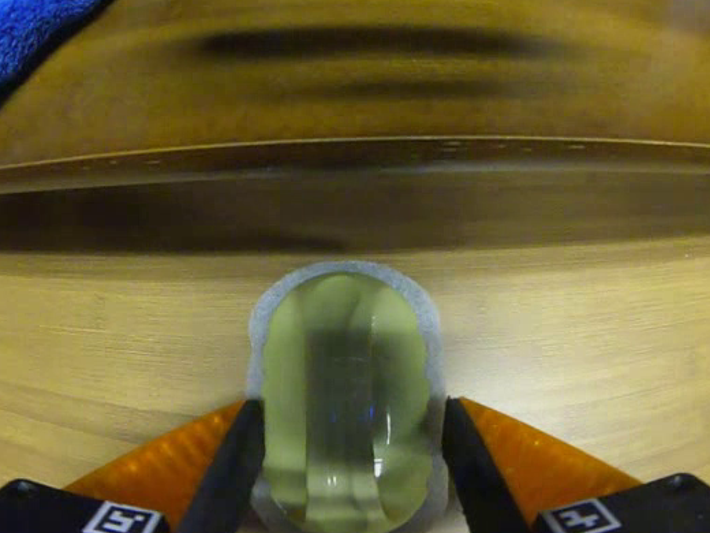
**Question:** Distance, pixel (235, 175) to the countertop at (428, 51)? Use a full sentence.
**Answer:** A straight line from pixel (235, 175) to the countertop at (428, 51) would be 5.1 centimetres long.

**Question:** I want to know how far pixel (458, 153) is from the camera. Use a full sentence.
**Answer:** Measured from the camera, pixel (458, 153) is 7.6 centimetres away.

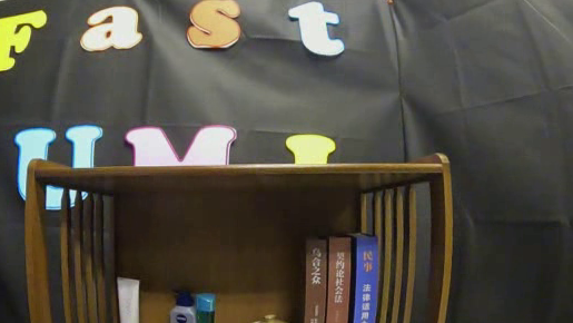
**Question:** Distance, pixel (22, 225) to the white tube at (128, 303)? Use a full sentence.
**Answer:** A straight line from pixel (22, 225) to the white tube at (128, 303) would be 65.4 centimetres long.

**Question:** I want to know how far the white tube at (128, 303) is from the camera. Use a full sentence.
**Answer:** Measured from the camera, the white tube at (128, 303) is 62.2 centimetres away.

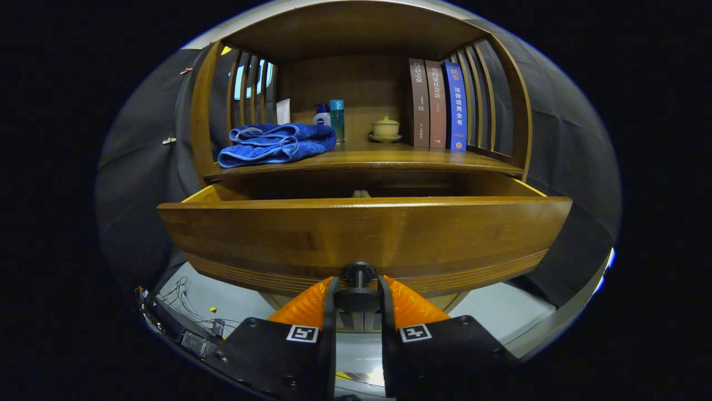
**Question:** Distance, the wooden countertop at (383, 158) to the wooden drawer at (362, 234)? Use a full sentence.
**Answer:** A straight line from the wooden countertop at (383, 158) to the wooden drawer at (362, 234) would be 14.7 centimetres long.

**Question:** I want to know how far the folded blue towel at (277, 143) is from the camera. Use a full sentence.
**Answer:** Measured from the camera, the folded blue towel at (277, 143) is 24.0 centimetres away.

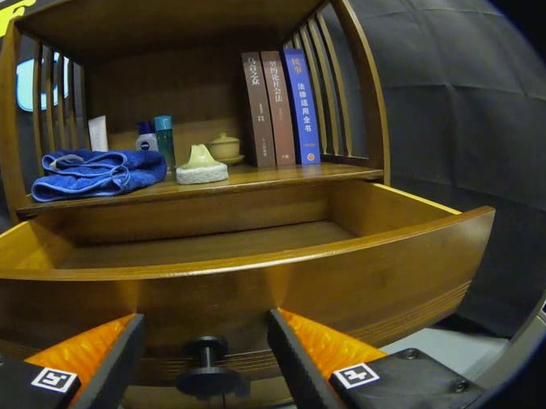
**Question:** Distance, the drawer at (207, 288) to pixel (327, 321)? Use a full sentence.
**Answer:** A straight line from the drawer at (207, 288) to pixel (327, 321) would be 8.5 centimetres long.

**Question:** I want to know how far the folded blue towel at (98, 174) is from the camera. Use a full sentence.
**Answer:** Measured from the camera, the folded blue towel at (98, 174) is 29.9 centimetres away.

